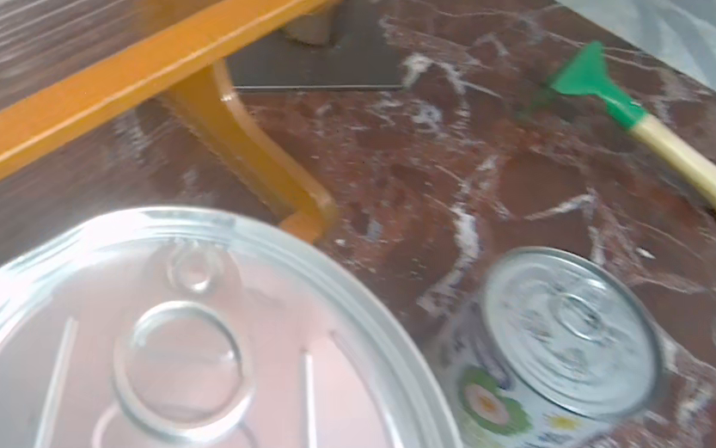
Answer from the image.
1. Estimate the real-world distance between pixel (x=433, y=202) and pixel (x=373, y=39). Answer in inches. Digits only.
6.2
2. i need the depth for pixel (x=373, y=39)
Answer in inches. Digits only.
19.9
3. Verify: pixel (x=531, y=66) has smaller depth from the camera than pixel (x=368, y=344). (yes/no)
no
